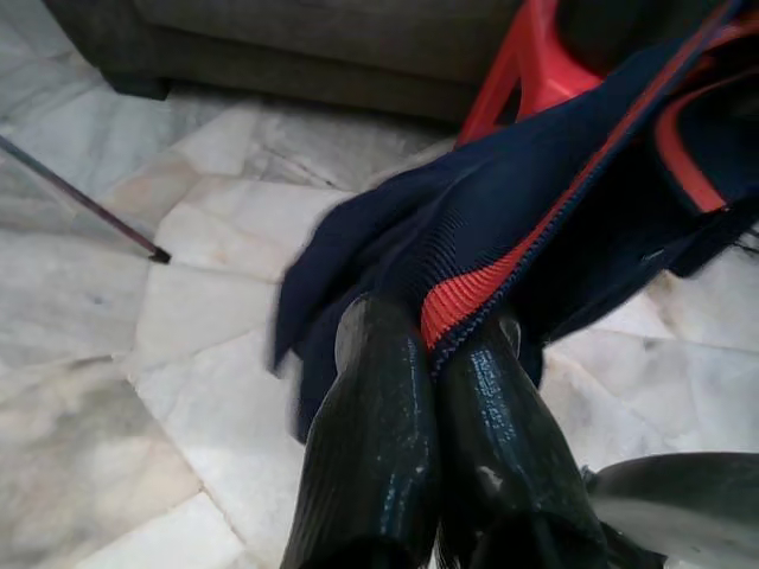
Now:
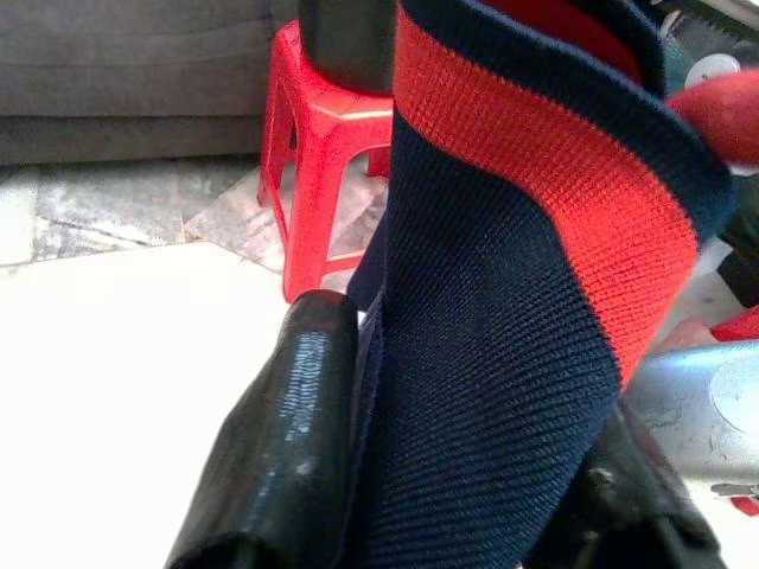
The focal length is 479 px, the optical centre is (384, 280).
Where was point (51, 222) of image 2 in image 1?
[262, 146]
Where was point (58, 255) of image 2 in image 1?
[261, 177]
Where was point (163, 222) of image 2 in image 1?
[353, 169]
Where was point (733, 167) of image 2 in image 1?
out of view
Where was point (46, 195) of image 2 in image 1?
[264, 121]
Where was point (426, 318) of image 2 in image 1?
moved
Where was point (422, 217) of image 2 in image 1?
moved
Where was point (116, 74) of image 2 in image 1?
[359, 20]
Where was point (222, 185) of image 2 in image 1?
[414, 147]
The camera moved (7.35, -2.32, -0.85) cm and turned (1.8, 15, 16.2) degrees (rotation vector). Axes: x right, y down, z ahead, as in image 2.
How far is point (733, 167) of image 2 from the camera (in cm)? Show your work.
Match in image 1: out of view, so can't triangulate
Estimated depth ≈ 5.9 cm
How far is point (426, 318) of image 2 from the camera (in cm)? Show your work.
Match in image 1: it moved, so can't triangulate
Estimated depth ≈ 7.1 cm
